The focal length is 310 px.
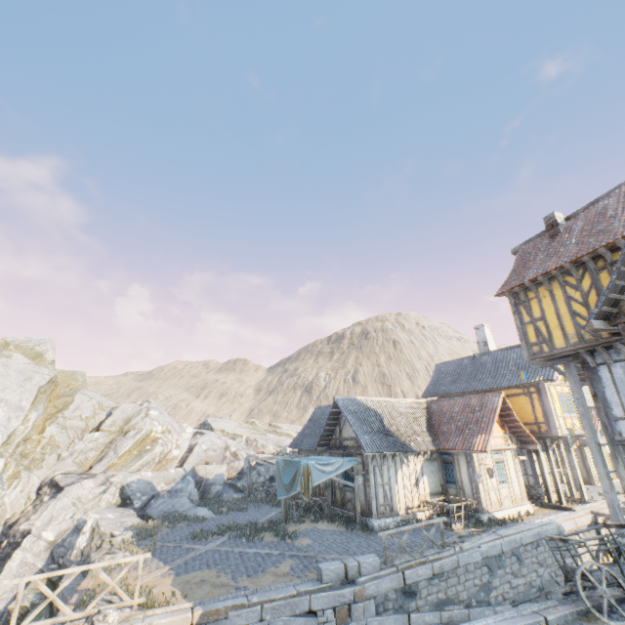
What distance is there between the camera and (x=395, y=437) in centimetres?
1770

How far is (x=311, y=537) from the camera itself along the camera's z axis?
14.2m

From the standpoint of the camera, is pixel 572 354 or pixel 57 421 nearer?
pixel 572 354

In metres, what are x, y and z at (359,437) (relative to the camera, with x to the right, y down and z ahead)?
(2.52, 6.62, 16.61)

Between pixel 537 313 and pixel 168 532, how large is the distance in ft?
64.3

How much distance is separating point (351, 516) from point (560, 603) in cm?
968

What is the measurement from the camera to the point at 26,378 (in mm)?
23047

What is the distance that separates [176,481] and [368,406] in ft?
46.3

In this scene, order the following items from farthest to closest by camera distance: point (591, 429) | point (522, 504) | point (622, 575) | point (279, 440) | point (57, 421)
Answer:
1. point (279, 440)
2. point (57, 421)
3. point (522, 504)
4. point (591, 429)
5. point (622, 575)

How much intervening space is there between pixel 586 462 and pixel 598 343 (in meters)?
22.5

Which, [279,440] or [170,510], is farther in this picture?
[279,440]

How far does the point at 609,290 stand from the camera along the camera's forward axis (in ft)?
27.6

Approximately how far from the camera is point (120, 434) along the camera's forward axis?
2392 centimetres

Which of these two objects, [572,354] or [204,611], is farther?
[572,354]

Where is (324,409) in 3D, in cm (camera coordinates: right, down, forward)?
(97, 771, 2480)

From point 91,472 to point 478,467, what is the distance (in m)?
23.7

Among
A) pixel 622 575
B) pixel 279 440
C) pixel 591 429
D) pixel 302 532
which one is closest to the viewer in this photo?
pixel 622 575

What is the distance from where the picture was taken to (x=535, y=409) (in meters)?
19.2

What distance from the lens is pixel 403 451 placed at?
16.9 meters

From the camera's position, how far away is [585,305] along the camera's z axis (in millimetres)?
10922

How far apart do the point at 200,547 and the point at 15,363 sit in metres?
20.7

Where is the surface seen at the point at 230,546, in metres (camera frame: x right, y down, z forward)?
(-3.48, 9.98, 13.33)

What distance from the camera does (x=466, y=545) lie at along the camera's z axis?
12266 mm
